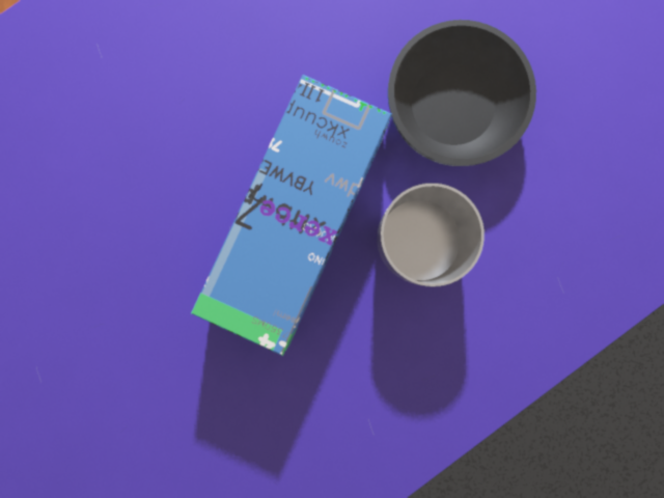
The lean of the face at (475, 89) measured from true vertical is 90°.
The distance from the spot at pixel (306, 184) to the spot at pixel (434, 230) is 9.4 cm.
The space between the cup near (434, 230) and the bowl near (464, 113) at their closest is 1.9 cm.
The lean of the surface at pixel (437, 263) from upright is 90°.
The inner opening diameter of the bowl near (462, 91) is 8.5 cm.
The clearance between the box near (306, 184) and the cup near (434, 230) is 2.0 cm.
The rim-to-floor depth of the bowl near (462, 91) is 2.2 cm.
